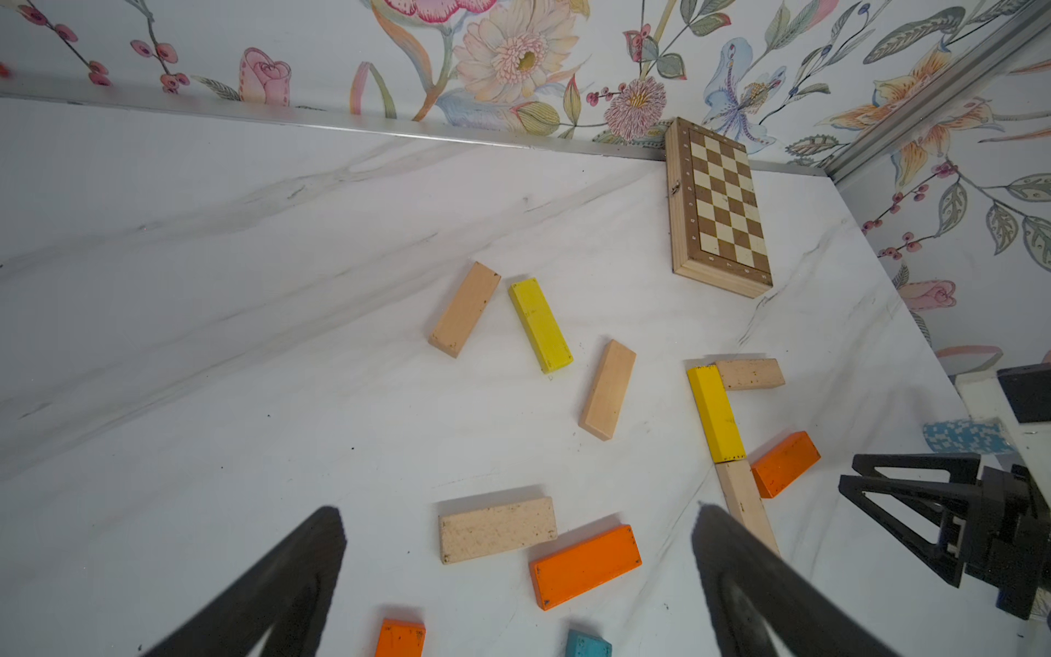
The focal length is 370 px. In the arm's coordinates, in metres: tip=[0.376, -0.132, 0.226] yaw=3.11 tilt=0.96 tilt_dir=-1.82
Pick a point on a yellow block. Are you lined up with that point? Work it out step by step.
Yellow block: pixel (527, 297)
Spot straight below the gripper: (443, 519)
Offset right in the picture ~ 0.066 m
Offset up in the picture ~ 0.181 m
Picture right, in the arm's axes = (cos(yaw), sin(yaw)) = (cos(3.11), sin(3.11)) = (-1.000, 0.032)
Picture up, in the arm's axes = (-sin(yaw), cos(yaw)) = (-0.032, -1.000)
Move = offset right * picture right + offset up * picture up = 0.066 * (-1.000, 0.032) + 0.181 * (-0.032, -1.000) = (-0.072, -0.179) m
Goal = tip + move = (0.376, -0.132) + (-0.072, -0.179) = (0.304, -0.311) m
Distance to move = sqrt((-0.072)**2 + (-0.179)**2) = 0.193 m
Lined up (within 0.02 m)? 0.193 >= 0.02, so no
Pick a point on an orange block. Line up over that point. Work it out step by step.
Orange block: pixel (578, 569)
Spot straight below the gripper: (443, 519)
Offset right in the picture ~ 0.104 m
Offset up in the picture ~ -0.033 m
Picture right, in the arm's axes = (cos(yaw), sin(yaw)) = (cos(3.11), sin(3.11)) = (-1.000, 0.032)
Picture up, in the arm's axes = (-sin(yaw), cos(yaw)) = (-0.032, -1.000)
Move = offset right * picture right + offset up * picture up = 0.104 * (-1.000, 0.032) + (-0.033) * (-0.032, -1.000) = (-0.103, 0.036) m
Goal = tip + move = (0.376, -0.132) + (-0.103, 0.036) = (0.273, -0.096) m
Distance to move = sqrt((-0.103)**2 + 0.036**2) = 0.109 m
Lined up before moving (within 0.02 m)? 0.109 >= 0.02, so no
